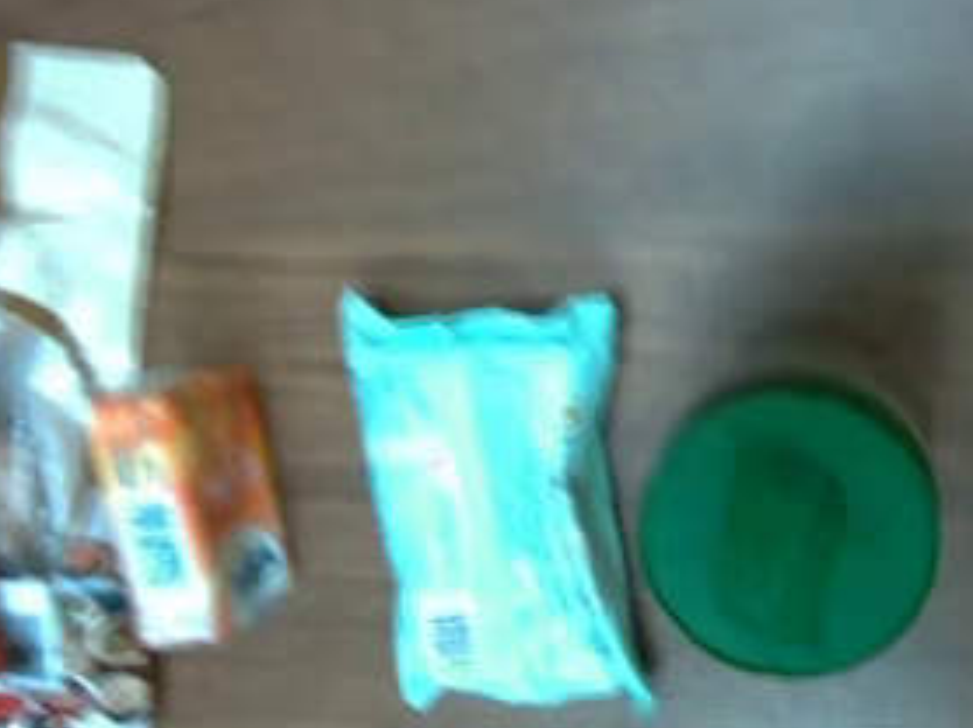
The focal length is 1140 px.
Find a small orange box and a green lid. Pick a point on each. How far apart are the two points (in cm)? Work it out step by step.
Small orange box: at (183, 463), depth ≈ 31.5 cm
Green lid: at (789, 516), depth ≈ 23.9 cm
Gap in the image plane ≈ 15.6 cm
Depth gap = 31.5 − 23.9 = 7.6 cm
Straight-line distance = √(gap in the image plane² + depth gap²) = √(15.6² + 7.6²) = 17.4 cm
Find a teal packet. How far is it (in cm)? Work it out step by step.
Pixel: (477, 383)
Edges: (380, 512), (610, 489)
Size in the image = √((610 − 380)² + (512 − 489)²) = 231 px
Actual size ≈ 6.7 cm
Distance = focal length × actual size / size in the image = 1140 × 6.7 / 231 = 33.1 cm
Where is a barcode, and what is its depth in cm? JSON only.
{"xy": [152, 526], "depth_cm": 31.4}
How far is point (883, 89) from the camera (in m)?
0.295
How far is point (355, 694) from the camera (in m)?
0.375
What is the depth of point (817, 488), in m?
0.237
